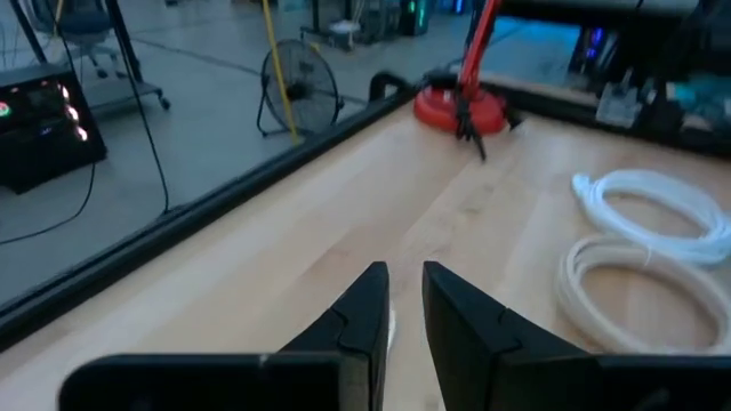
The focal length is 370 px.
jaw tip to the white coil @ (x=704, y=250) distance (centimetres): 38
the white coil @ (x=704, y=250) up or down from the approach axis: down
